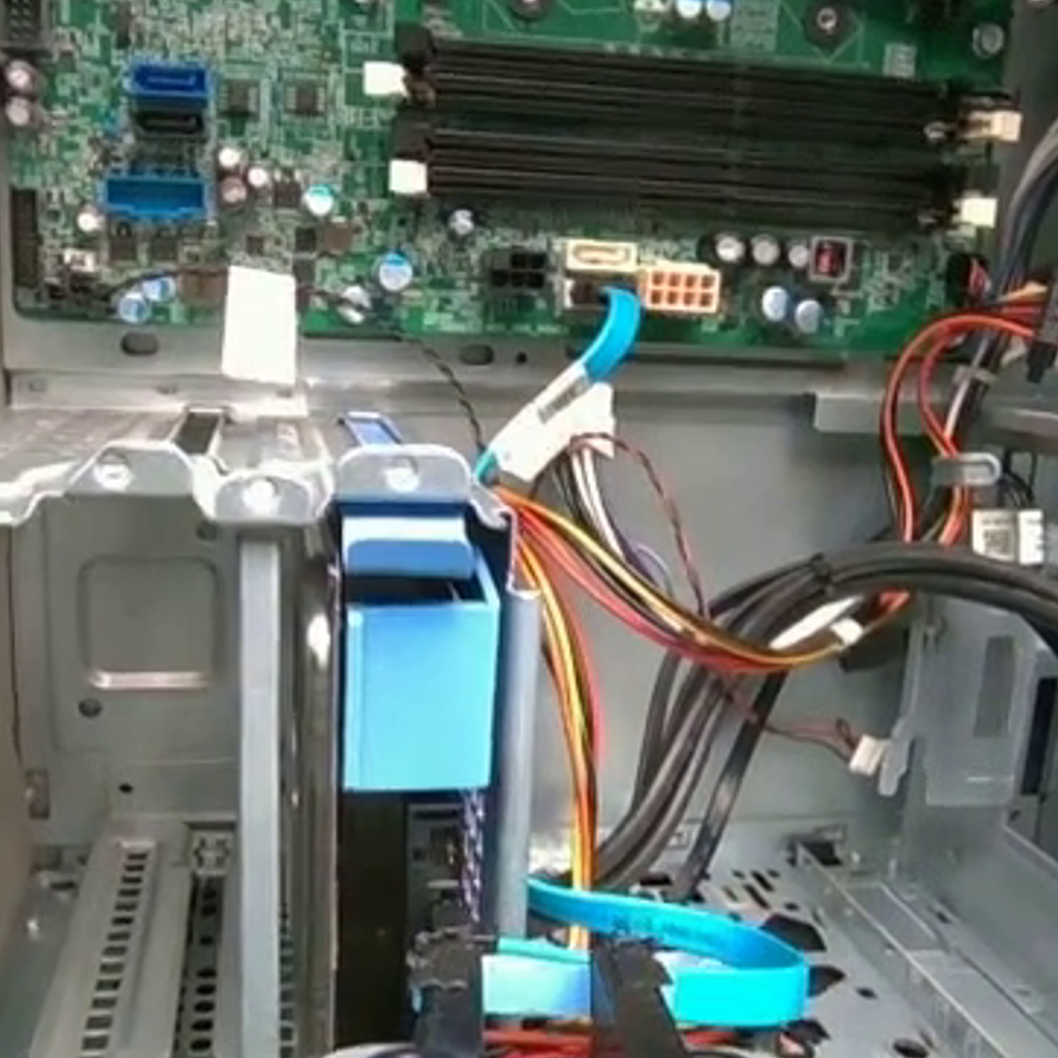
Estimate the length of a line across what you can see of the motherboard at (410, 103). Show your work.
Actual span ≈ 23.5 cm
Edges: (1, 103), (1001, 103)
Apparent span = 1001 - 1 = 1000 px
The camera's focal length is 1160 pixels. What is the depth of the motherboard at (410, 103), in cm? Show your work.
Distance from the camera = focal length * actual span / apparent span = 1160 * 23.5 / 1000 = 27.3 cm
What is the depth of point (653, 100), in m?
0.28
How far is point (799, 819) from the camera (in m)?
0.35
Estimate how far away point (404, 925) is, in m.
0.17
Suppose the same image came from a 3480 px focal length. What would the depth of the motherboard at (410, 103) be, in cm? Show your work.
Distance from the camera = focal length * actual span / apparent span = 3480 * 23.5 / 1000 = 81.8 cm
